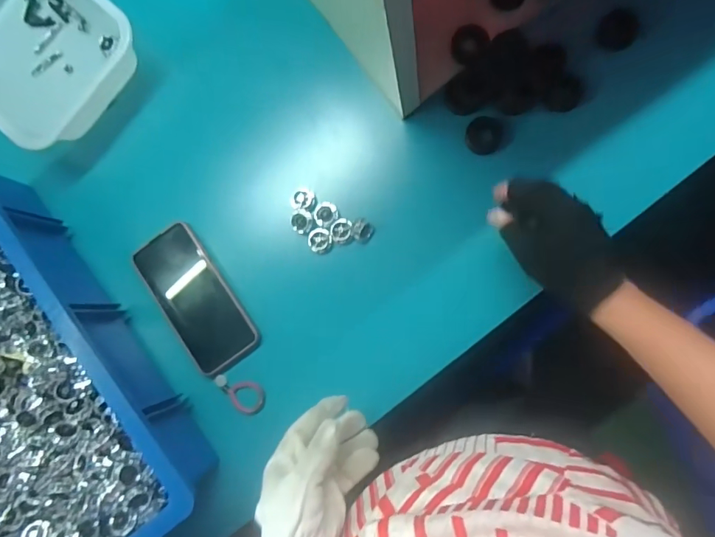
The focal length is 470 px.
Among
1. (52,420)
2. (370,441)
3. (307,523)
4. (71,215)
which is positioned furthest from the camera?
(71,215)

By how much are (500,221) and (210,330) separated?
1.104 feet

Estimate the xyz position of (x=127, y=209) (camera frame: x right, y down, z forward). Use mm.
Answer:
(-295, -76, 605)

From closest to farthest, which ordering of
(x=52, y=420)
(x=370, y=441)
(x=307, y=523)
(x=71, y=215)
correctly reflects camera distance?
(x=307, y=523)
(x=370, y=441)
(x=52, y=420)
(x=71, y=215)

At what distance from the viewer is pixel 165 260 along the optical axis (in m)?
0.55

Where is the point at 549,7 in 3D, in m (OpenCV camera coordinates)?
(0.210, -0.285, 0.515)

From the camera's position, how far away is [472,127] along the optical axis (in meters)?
0.51

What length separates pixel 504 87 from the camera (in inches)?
20.04

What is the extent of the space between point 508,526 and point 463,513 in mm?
28

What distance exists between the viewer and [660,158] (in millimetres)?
498

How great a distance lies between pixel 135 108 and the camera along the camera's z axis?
0.61 meters

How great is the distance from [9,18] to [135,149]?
0.26 m

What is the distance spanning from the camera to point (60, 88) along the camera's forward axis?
0.60 meters

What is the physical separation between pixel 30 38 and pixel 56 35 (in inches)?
1.38

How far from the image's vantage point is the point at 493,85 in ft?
1.67

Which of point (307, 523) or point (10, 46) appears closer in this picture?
point (307, 523)

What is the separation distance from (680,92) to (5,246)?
721mm

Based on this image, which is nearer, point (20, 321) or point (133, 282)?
point (20, 321)

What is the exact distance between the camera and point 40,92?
0.60 meters

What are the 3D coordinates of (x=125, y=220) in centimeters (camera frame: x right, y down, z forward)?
(-29.6, -6.2, 60.1)

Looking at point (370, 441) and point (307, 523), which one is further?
point (370, 441)

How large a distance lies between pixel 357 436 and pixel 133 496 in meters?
0.22

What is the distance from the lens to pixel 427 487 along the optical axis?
36.4cm
